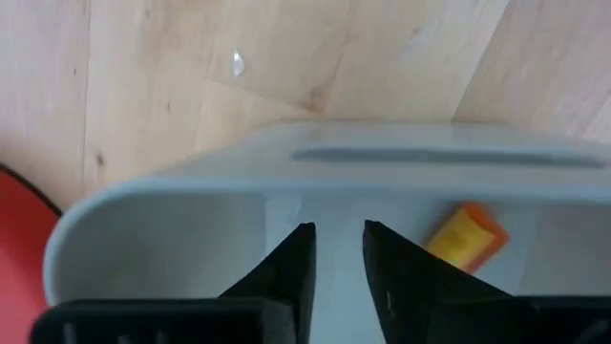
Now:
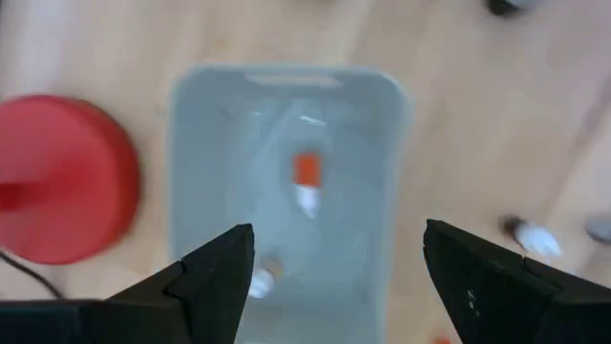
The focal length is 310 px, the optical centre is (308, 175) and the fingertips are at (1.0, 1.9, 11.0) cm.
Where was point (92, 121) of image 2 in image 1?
out of view
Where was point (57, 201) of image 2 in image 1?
out of view
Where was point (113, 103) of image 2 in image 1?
[33, 149]
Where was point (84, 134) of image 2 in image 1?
out of view
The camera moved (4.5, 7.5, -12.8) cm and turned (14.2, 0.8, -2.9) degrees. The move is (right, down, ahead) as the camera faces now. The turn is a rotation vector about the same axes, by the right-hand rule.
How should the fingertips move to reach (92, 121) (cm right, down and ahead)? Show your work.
Match in image 1: out of view, so can't triangulate
Depth ≈ 23.7 cm
Right of the camera ≈ -16.7 cm
Down from the camera ≈ -4.2 cm
From the fingertips = (right, down, depth) - fingertips = (-16.7, -4.2, 23.7) - (1.0, 1.9, 11.0) = (-17.7, -6.1, 12.7) cm
Would closing now pinch that exact spot? no
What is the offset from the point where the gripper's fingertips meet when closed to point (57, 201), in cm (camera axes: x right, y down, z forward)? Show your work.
Match in image 1: out of view, so can't triangulate
Depth ≈ 23.9 cm
Right of the camera ≈ -19.6 cm
Down from the camera ≈ 2.0 cm
From the fingertips = (right, down, depth) - fingertips = (-19.6, 2.0, 23.9) - (1.0, 1.9, 11.0) = (-20.6, 0.1, 12.9) cm
Would closing now pinch that exact spot? no
